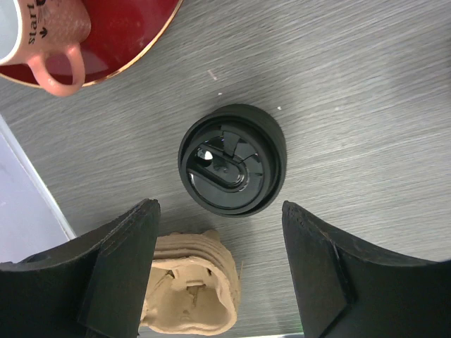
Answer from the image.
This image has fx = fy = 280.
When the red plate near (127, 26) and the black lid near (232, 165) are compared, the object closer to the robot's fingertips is the black lid.
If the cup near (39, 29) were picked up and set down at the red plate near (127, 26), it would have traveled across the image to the right.
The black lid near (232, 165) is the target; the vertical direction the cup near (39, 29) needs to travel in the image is down.
